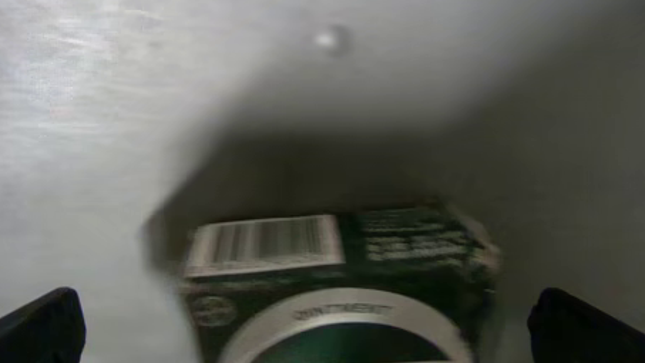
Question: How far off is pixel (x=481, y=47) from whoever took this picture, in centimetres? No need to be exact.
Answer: 10 cm

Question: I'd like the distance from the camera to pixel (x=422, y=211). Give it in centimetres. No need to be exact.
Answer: 11 cm

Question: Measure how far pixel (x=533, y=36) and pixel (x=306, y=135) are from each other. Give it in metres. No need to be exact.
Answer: 0.05 m

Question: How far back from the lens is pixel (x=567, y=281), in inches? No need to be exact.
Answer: 5 in

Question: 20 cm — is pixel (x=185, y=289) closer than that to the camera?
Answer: yep

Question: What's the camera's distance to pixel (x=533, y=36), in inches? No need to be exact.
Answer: 4 in

